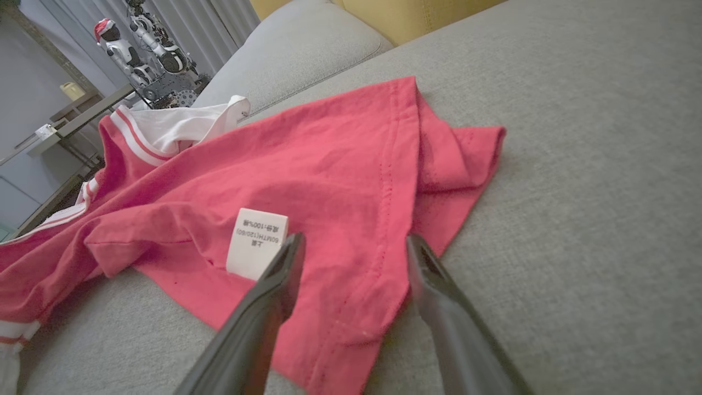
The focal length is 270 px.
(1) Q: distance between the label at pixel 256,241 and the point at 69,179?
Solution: About 280.3 cm
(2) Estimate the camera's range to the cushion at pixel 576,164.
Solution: About 10.9 cm
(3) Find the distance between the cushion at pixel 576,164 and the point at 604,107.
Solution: About 4.2 cm
